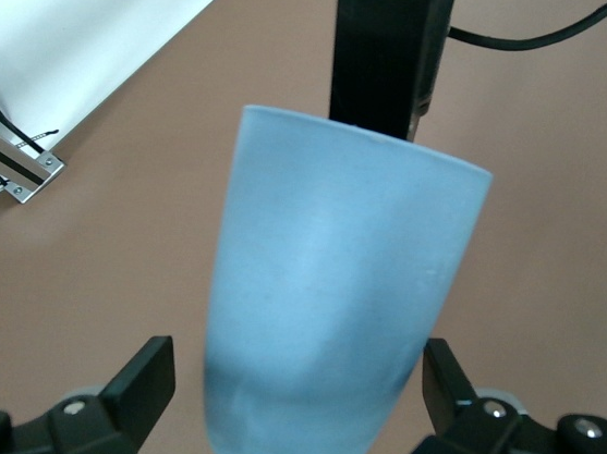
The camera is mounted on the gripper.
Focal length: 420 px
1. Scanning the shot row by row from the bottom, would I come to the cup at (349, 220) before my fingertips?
No.
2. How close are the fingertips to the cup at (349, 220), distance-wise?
Straight-line range from the fingertips to the cup at (349, 220): 3.0 in.
